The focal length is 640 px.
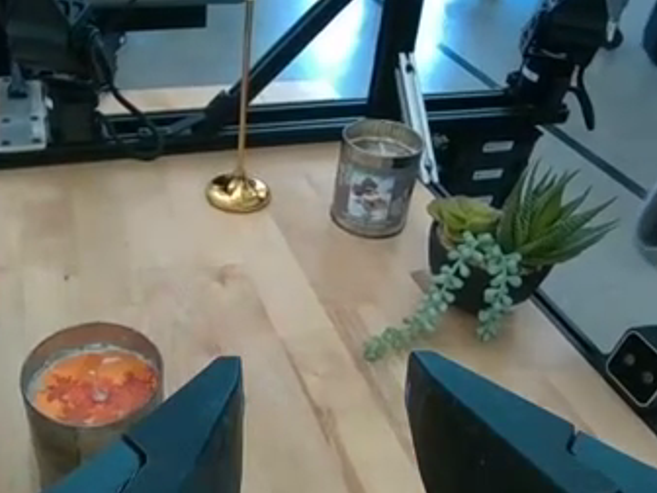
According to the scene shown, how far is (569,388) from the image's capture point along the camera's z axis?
0.497 metres

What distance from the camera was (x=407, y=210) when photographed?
2.087 feet

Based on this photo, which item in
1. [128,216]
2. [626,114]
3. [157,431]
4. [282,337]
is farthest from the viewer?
[626,114]

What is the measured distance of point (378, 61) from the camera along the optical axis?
29.97 inches

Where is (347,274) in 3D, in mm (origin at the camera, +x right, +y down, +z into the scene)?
(15, 26, 571)

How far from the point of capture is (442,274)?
1.679 ft

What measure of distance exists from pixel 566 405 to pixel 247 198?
34.1 cm

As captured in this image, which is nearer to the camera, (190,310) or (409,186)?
(190,310)

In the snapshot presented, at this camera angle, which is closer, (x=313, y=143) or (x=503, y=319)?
(x=503, y=319)

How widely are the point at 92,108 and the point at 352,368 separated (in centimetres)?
40.0

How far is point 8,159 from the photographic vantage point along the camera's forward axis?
0.627m

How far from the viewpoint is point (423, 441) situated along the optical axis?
0.321ft

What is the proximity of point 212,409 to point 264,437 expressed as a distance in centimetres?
35.3

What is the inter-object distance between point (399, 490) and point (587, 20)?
0.652 metres

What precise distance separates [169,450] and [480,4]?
4476 mm

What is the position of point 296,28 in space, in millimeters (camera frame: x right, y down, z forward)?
(-37, -234, 688)

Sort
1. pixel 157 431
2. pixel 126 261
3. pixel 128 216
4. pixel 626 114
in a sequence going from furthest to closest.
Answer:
pixel 626 114 → pixel 128 216 → pixel 126 261 → pixel 157 431

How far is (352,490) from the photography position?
0.396 meters

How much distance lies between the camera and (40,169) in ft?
2.092

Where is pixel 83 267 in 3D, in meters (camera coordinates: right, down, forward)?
(-0.211, 0.018, 0.525)

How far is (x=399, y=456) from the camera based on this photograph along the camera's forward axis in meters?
0.423

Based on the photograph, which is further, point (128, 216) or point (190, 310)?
point (128, 216)
